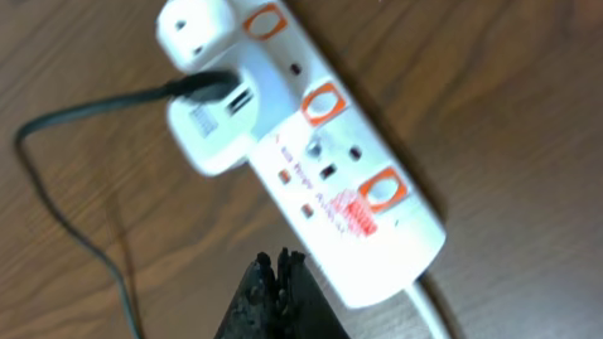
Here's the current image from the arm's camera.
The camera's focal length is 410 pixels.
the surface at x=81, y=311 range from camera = 0.33 m
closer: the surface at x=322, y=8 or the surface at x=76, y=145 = the surface at x=322, y=8
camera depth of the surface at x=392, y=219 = 0.21 m
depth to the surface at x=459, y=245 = 0.23 m
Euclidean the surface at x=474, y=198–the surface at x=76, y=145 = 0.28 m
